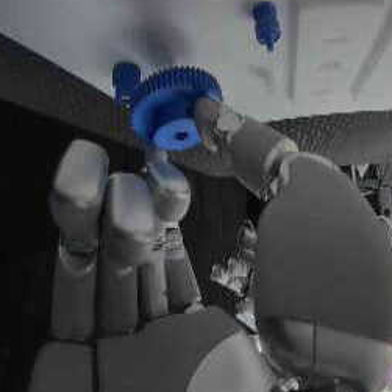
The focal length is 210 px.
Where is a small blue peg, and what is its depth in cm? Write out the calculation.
Location: (264, 22)
Edges: (262, 2), (271, 50)
Span in pixels = sqrt((271 - 262)^2 + (50 - 2)^2) = 49 px
True span ≈ 2.3 cm
Depth = focal length * true span / span in pixels = 210 * 2.3 / 49 = 9.9 cm
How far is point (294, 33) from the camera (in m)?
0.11
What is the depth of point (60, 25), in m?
0.09
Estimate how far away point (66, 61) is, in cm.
12.6
